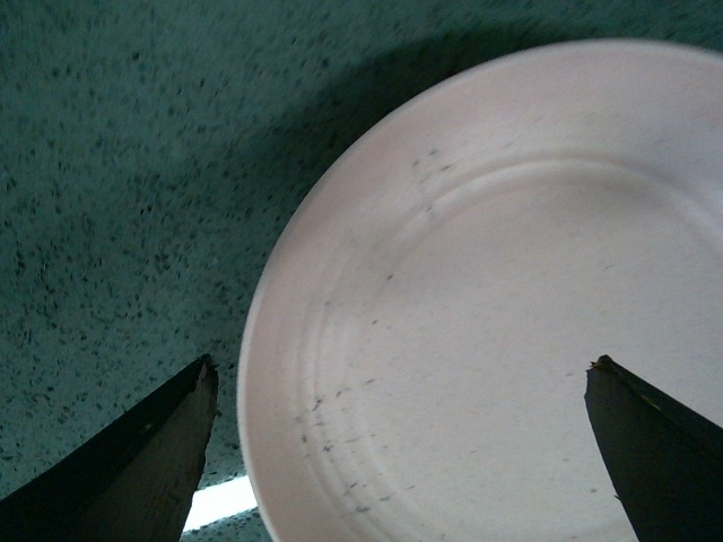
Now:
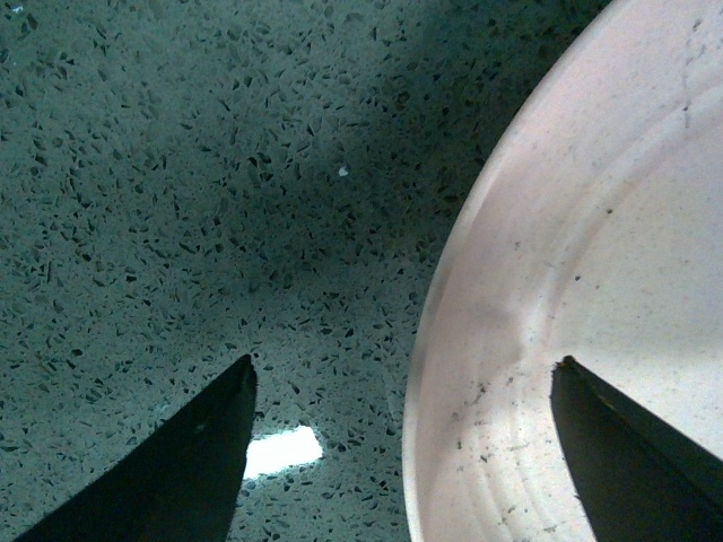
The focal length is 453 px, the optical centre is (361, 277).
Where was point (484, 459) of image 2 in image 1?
[326, 449]
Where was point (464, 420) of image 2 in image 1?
[307, 422]
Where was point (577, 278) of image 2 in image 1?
[374, 322]
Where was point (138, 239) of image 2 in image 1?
[89, 312]
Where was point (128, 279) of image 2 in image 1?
[83, 338]
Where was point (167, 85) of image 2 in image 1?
[102, 214]
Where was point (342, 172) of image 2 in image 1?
[215, 261]
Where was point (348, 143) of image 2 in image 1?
[217, 244]
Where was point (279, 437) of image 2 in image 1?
hidden
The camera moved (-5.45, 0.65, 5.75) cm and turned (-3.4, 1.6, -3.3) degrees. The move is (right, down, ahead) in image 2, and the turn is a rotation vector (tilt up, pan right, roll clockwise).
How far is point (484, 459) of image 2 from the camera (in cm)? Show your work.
In image 1: (326, 449)
Lens distortion: small
Without the rotation = (326, 449) rotated by (3.4, -1.6, 3.3) degrees = (305, 417)
Shift in x = 305 - 484 = -179 px
Pixels from centre = 305 - 361 = -56 px
Depth = (focal length * move right - pixels from centre * move ahead) / shift = (453 * (-5.45) - (-56) * 5.75) / (-179) = (-2468.85 - (-322)) / (-179) = -2146.85 / (-179) = 12.0 cm
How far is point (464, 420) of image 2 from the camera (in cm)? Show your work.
In image 1: (307, 422)
Lens distortion: small
Without the rotation = (307, 422) rotated by (3.4, -1.6, 3.3) degrees = (288, 390)
Shift in x = 288 - 464 = -176 px
Pixels from centre = 288 - 361 = -73 px
Depth = (focal length * move right - pixels from centre * move ahead) / shift = (453 * (-5.45) - (-73) * 5.75) / (-176) = (-2468.85 - (-419.75)) / (-176) = -2049.1 / (-176) = 11.6 cm
